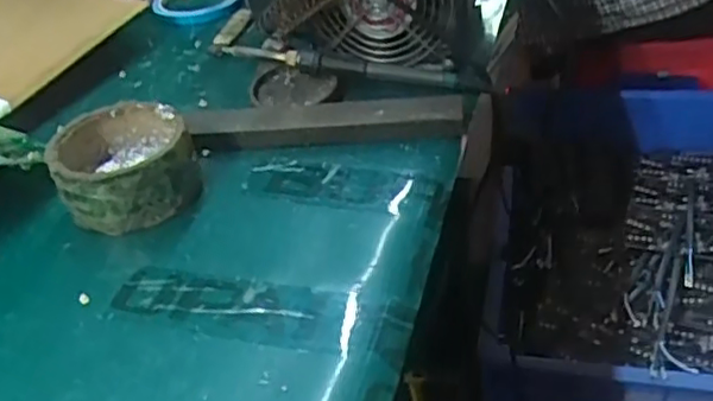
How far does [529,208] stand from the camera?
92.6cm

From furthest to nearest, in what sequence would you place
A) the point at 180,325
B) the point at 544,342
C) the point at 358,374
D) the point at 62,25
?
the point at 544,342, the point at 62,25, the point at 180,325, the point at 358,374

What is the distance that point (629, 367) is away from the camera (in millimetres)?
728

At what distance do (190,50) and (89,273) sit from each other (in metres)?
0.267

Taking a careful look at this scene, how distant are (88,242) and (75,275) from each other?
1.17 inches

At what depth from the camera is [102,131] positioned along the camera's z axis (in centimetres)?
49.2

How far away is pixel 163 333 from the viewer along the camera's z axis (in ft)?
1.281

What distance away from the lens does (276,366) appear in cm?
36.8

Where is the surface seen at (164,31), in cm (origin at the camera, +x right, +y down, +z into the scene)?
(-17.4, -15.4, 65.9)

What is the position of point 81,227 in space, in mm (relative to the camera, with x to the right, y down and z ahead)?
(-174, 17, 459)

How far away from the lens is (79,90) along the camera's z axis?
1.922 feet

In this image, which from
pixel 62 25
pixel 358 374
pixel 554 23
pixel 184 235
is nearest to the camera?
pixel 358 374

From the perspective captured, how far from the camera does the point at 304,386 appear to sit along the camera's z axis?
355mm

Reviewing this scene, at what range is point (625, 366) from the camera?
2.398 feet

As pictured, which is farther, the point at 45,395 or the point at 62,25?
the point at 62,25

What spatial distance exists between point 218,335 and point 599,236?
646 mm

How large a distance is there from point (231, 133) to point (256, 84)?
0.056 m

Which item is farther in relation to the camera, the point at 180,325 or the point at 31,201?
the point at 31,201

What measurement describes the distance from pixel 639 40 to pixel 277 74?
663 millimetres

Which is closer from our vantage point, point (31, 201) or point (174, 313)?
point (174, 313)

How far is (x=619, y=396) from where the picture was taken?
73.7cm

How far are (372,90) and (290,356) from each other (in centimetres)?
24.9

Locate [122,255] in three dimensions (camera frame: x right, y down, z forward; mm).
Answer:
(-143, 34, 444)
